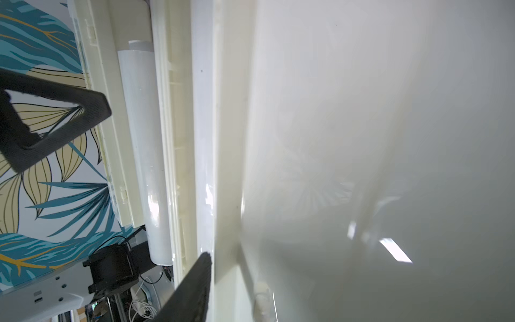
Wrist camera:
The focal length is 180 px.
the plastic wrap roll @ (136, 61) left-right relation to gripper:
Left
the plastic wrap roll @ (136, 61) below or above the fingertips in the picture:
Above
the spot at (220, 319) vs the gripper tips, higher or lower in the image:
Lower
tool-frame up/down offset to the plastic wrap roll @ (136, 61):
Up by 89 mm
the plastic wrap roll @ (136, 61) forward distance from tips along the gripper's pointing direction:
178 mm
